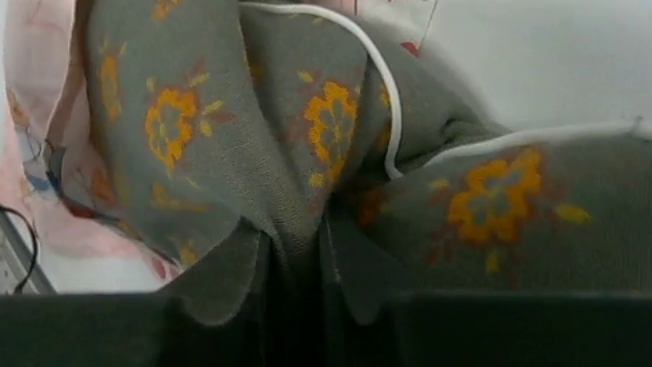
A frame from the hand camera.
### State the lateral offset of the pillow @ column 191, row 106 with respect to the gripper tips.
Something like 2.8 centimeters left.

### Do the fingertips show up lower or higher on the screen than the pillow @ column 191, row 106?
In the picture, the fingertips appear lower than the pillow @ column 191, row 106.

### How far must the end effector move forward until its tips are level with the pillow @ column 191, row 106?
Something like 1.6 centimeters.

